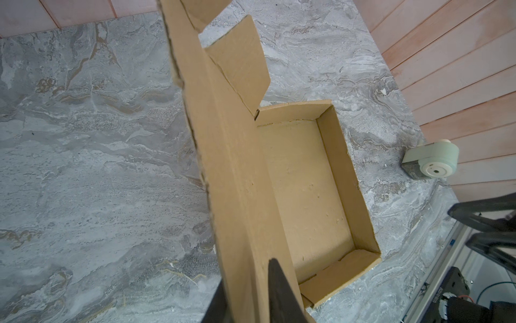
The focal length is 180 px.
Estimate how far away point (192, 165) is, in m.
0.286
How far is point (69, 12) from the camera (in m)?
0.255
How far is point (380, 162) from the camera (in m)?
0.432
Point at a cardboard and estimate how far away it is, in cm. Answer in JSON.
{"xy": [287, 204], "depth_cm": 32.3}
